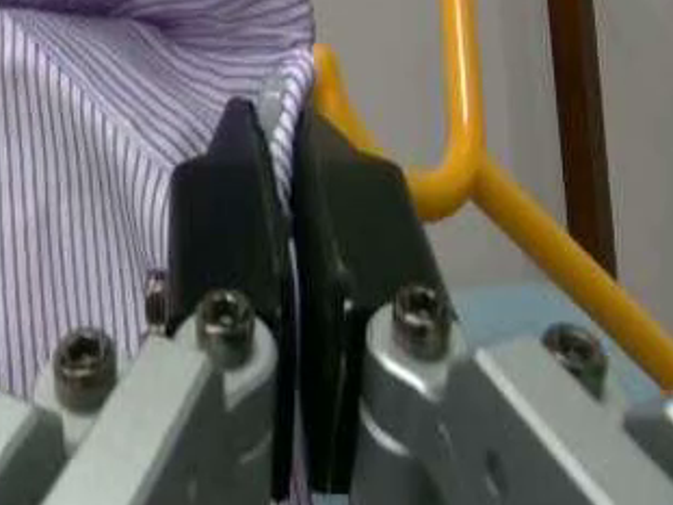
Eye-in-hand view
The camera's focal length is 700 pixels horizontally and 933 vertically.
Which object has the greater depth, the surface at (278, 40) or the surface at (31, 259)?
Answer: The surface at (278, 40).
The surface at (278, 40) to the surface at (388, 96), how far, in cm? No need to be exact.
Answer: 66 centimeters.
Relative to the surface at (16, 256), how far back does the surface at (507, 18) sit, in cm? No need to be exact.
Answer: 77 centimeters.
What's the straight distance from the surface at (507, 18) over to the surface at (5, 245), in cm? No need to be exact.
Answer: 85 centimeters.
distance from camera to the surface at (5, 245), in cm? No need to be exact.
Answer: 15 centimeters.
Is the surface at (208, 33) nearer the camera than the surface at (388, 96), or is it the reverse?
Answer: The surface at (208, 33).
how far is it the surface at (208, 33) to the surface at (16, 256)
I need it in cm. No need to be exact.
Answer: 6 centimeters.
